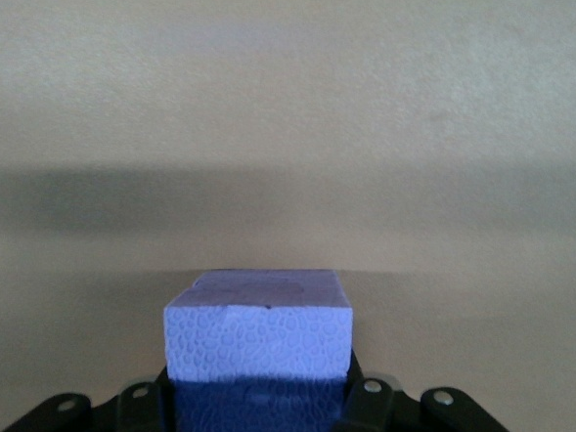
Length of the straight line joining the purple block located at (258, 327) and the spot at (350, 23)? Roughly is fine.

12 centimetres

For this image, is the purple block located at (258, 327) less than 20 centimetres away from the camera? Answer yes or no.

Yes

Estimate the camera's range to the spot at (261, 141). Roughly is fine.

16 centimetres

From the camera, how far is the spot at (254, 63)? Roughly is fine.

16 centimetres

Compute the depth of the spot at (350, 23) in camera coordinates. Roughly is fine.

15 centimetres

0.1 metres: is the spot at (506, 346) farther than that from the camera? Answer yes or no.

Yes

